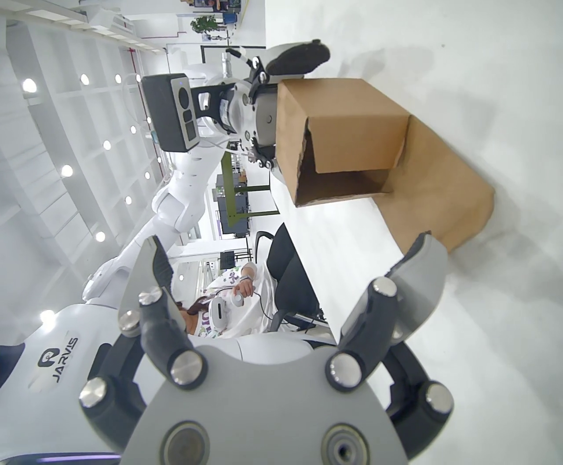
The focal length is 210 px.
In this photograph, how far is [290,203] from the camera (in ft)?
1.70

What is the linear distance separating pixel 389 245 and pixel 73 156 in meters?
5.73

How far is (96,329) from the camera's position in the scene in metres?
0.36

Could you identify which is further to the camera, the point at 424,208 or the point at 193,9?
the point at 193,9

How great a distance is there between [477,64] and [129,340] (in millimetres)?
198

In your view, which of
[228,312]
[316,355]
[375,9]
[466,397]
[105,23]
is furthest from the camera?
[105,23]

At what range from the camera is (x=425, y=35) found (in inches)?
4.73

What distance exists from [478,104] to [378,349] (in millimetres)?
127

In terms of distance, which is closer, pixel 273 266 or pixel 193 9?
pixel 273 266

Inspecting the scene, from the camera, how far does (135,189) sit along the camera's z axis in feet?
18.34

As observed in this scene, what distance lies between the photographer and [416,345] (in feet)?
0.55

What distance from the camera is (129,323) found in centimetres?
7.3

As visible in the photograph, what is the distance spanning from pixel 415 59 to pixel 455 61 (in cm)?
3.2

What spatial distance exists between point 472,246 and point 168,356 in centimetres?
15.6

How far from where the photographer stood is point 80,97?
13.340 feet

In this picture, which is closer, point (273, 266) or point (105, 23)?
point (273, 266)

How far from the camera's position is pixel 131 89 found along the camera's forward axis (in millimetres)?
5438

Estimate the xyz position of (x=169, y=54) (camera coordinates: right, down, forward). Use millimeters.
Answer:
(-2787, -4195, 5181)

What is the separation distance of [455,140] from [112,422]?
0.19 metres

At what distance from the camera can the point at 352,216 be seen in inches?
9.68

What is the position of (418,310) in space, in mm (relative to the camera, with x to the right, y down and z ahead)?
(51, 33, 73)

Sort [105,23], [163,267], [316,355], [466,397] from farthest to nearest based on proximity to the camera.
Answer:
[105,23] > [466,397] > [163,267] > [316,355]

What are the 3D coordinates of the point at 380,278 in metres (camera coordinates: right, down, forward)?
(0.038, 0.022, 0.077)
